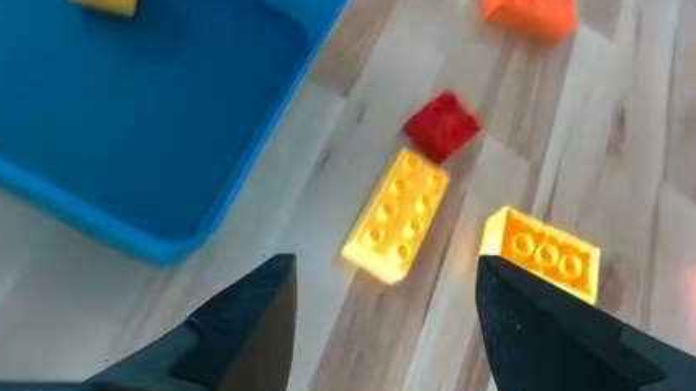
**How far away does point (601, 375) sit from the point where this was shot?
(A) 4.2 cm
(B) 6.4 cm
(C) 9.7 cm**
B

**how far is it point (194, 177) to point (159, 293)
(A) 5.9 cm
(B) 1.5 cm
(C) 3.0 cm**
A

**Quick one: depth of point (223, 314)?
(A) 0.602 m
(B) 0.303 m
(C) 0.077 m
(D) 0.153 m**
C

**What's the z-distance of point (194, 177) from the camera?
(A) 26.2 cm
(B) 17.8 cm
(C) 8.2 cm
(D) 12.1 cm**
A

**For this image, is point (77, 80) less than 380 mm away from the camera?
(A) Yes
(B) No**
A

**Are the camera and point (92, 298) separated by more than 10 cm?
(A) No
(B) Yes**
B

